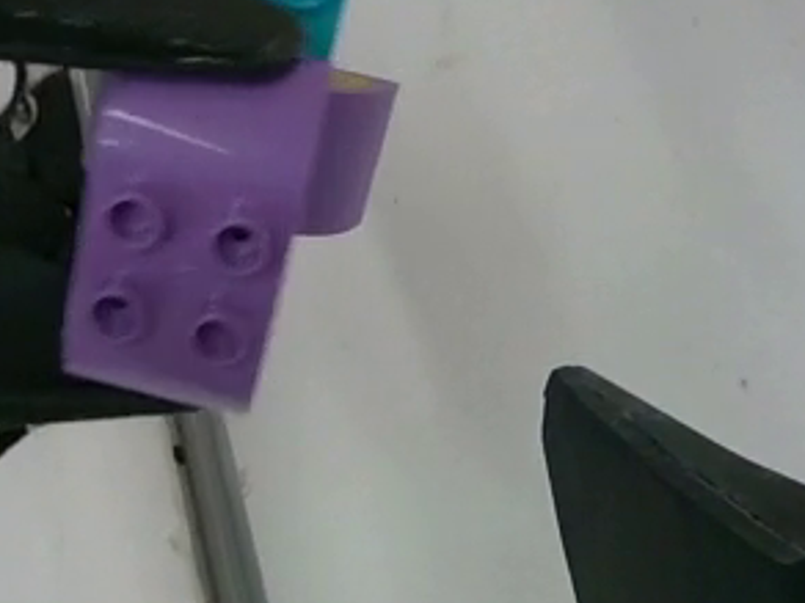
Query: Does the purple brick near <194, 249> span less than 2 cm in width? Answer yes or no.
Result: no
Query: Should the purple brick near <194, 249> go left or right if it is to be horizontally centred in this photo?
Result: right
